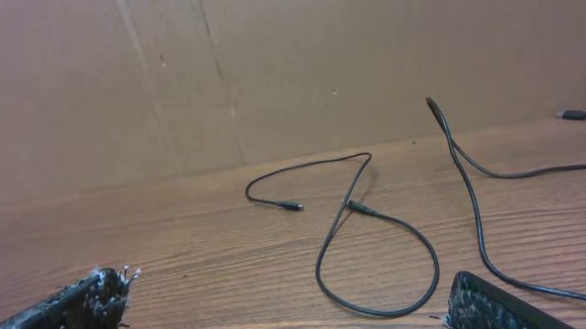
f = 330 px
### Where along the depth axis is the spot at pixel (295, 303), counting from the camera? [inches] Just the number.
12.7

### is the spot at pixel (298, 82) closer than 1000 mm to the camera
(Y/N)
Y

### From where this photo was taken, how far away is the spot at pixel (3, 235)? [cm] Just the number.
60.0

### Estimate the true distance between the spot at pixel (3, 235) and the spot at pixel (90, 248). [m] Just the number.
0.252

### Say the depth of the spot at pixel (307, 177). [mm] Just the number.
557

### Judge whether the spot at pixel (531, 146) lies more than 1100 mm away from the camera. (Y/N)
N

